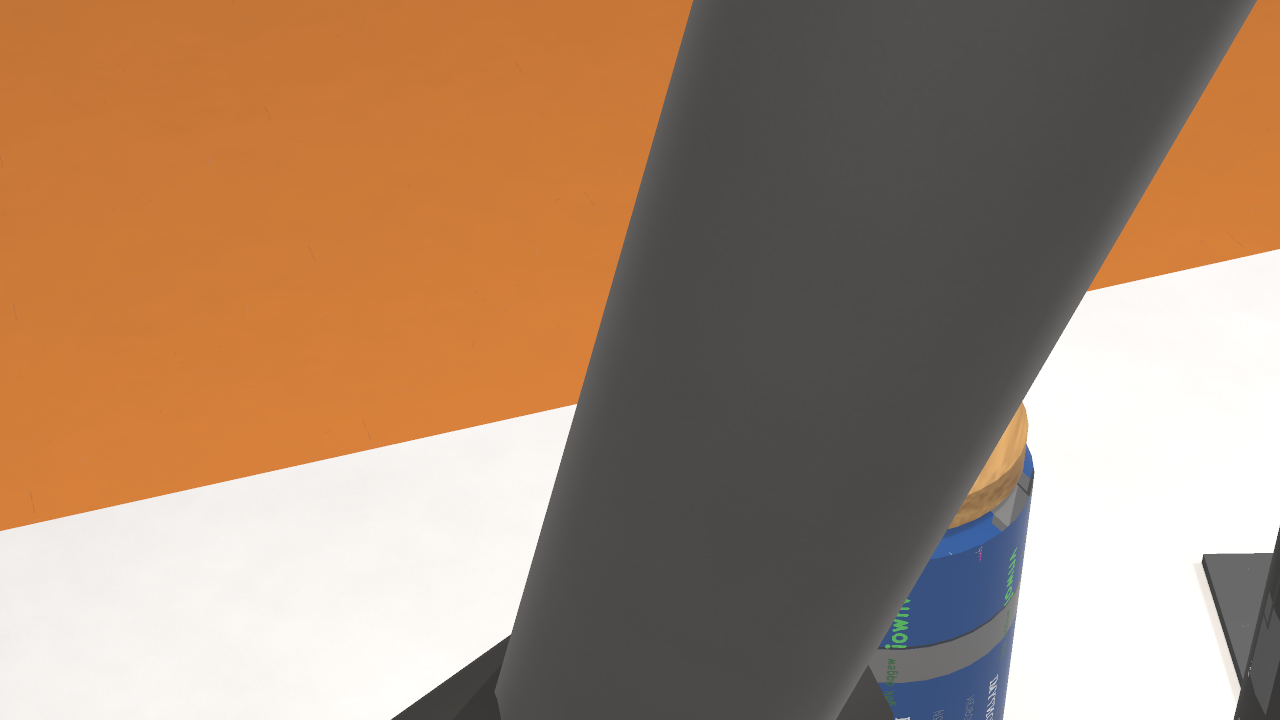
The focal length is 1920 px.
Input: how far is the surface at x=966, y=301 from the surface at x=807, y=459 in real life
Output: 1.6 inches
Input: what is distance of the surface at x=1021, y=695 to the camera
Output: 26.1 inches
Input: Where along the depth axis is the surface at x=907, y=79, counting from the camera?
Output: 8.6 inches
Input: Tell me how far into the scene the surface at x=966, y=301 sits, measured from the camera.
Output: 9.6 inches
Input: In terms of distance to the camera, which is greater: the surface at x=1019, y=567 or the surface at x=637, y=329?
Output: the surface at x=1019, y=567
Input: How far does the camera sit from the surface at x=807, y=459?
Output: 10.7 inches
